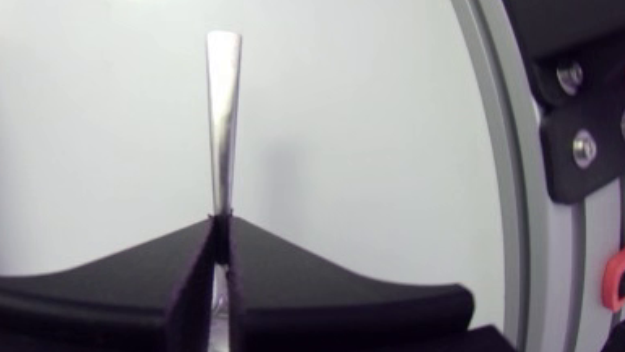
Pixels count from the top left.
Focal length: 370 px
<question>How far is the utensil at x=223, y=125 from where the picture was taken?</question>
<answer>11 centimetres</answer>
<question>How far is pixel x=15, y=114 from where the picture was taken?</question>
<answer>14 centimetres</answer>
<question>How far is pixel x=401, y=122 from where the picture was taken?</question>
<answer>16 centimetres</answer>
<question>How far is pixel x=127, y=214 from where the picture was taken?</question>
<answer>15 centimetres</answer>
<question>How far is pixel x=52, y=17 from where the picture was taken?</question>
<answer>14 centimetres</answer>
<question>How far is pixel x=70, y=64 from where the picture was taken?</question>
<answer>15 centimetres</answer>
